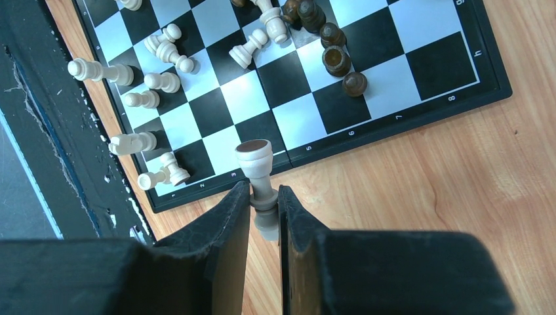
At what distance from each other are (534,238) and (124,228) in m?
0.35

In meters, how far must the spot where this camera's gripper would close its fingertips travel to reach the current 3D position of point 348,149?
0.08

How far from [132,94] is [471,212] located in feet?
0.85

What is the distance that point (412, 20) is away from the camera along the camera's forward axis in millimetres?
172

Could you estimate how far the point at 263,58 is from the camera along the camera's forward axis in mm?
204

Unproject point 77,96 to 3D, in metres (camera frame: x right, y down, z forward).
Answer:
(-0.205, -0.061, 0.288)

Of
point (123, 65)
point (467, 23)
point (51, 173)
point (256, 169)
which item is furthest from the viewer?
point (51, 173)

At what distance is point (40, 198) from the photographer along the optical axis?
0.33m

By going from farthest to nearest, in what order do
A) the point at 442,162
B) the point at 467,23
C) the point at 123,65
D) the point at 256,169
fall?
the point at 123,65, the point at 442,162, the point at 467,23, the point at 256,169

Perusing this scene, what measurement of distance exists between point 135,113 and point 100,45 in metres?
0.07

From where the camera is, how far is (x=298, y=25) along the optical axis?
0.19 metres

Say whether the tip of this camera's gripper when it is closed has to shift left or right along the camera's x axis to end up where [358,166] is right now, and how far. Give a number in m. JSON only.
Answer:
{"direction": "right", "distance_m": 0.069}

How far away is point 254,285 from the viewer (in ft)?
0.84

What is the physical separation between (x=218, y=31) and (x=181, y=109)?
69 mm

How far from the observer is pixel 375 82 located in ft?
0.60

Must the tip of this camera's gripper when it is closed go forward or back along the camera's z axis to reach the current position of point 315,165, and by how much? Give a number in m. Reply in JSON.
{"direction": "forward", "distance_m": 0.072}

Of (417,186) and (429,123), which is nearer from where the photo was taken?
(429,123)

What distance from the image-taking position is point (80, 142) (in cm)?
29.6

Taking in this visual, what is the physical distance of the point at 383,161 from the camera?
205mm

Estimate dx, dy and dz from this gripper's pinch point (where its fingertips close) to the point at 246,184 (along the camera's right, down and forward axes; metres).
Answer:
(-0.008, -0.004, -0.011)

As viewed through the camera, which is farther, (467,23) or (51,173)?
(51,173)

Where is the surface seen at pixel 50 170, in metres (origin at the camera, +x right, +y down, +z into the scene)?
(-0.252, 0.016, 0.312)

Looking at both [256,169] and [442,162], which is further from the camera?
[442,162]

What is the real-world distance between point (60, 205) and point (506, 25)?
434 millimetres

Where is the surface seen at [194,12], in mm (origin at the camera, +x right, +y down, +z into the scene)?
(-62, -110, 215)

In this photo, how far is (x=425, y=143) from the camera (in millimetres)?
195

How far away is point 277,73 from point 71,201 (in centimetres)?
27.5
